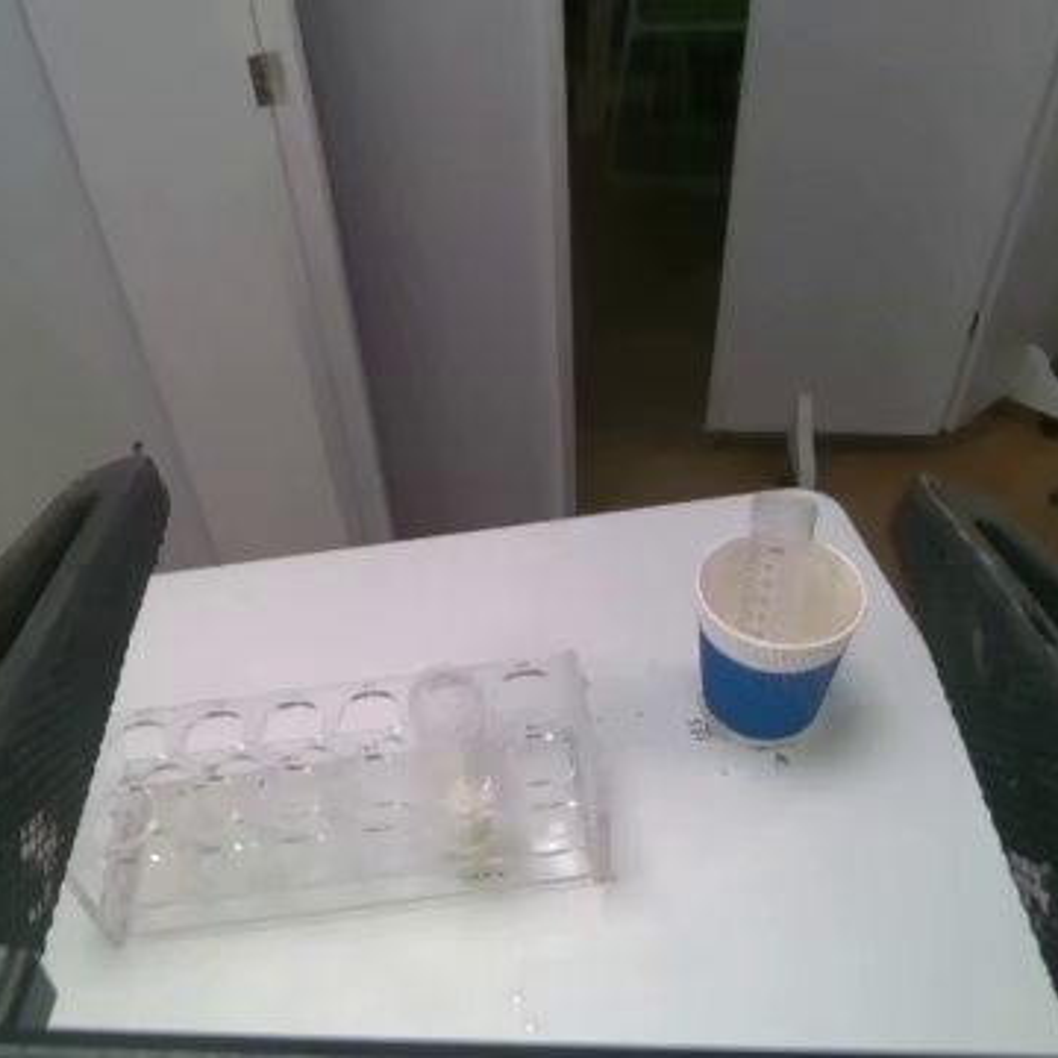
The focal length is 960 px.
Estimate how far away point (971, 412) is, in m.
1.621
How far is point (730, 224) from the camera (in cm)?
142.6
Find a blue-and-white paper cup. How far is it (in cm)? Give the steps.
Location: (765, 674)
Opposite edges: (700, 640), (847, 640)
Span in the image = 847 - 700 = 147 px
Actual span ≈ 6.4 cm
Depth = focal length * actual span / span in the image = 960 * 6.4 / 147 = 41.8 cm
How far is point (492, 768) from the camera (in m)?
0.417
